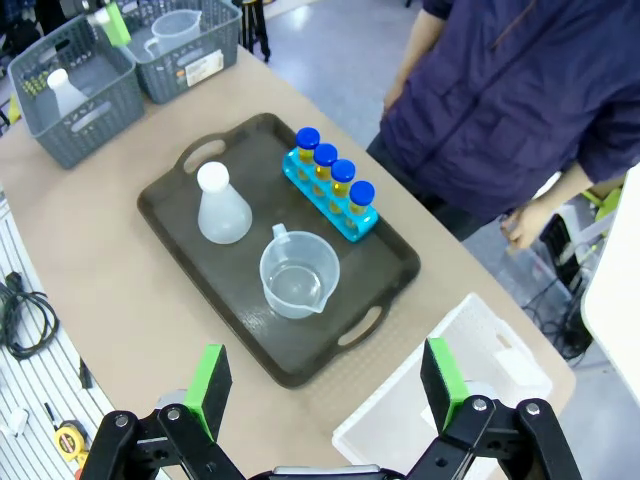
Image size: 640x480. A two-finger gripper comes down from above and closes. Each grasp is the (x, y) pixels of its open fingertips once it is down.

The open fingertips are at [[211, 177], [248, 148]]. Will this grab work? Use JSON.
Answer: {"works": false, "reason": "finger_hits_object"}

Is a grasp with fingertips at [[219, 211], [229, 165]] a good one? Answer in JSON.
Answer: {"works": true}

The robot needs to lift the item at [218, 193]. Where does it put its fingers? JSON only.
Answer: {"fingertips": [[198, 204], [235, 171]]}

